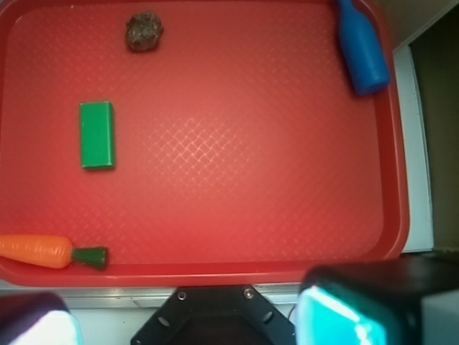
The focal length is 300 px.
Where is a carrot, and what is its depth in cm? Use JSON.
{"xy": [32, 249], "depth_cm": 25.3}
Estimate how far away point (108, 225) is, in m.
0.277
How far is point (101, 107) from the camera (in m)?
0.272
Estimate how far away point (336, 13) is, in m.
0.299
